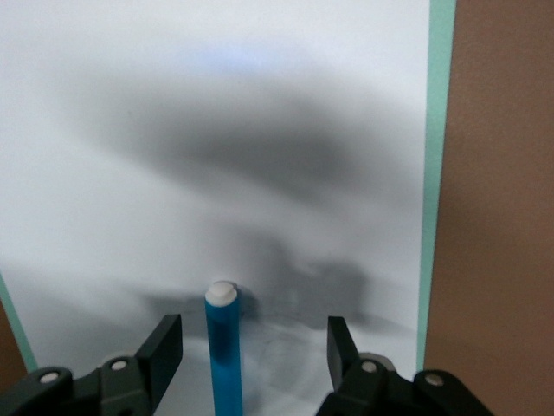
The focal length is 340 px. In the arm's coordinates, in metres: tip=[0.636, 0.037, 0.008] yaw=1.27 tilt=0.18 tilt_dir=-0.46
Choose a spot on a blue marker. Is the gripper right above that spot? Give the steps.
Blue marker: pixel (222, 347)
Where the gripper would land: (258, 319)
Error right in the picture ~ -0.017 m
Error up in the picture ~ -0.007 m
Picture right, in the arm's axes = (cos(yaw), sin(yaw)) = (cos(1.27), sin(1.27)) = (0.296, 0.955)
Picture up, in the arm's axes = (-sin(yaw), cos(yaw)) = (-0.955, 0.296)
Move = error right * picture right + error up * picture up = -0.017 * (0.296, 0.955) + (-0.007) * (-0.955, 0.296) = (0.002, -0.018) m
Goal = tip + move = (0.636, 0.037) + (0.002, -0.018) = (0.638, 0.019) m
Distance to move = sqrt(0.002**2 + (-0.018)**2) = 0.018 m
Lined up (within 0.02 m)? 0.018 < 0.02, so yes
